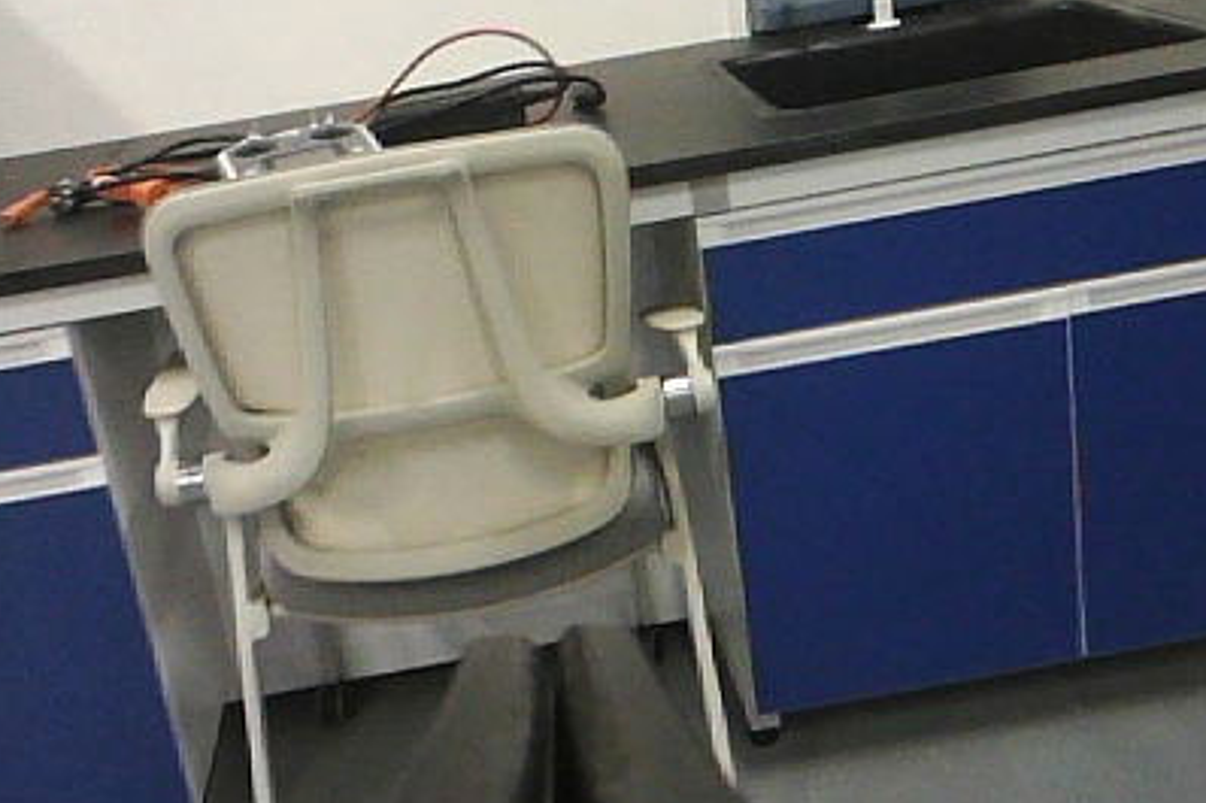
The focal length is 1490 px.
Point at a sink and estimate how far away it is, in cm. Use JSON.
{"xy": [959, 43], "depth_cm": 190.0}
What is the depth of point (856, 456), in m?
1.67
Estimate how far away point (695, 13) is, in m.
2.21
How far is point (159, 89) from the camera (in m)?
2.18
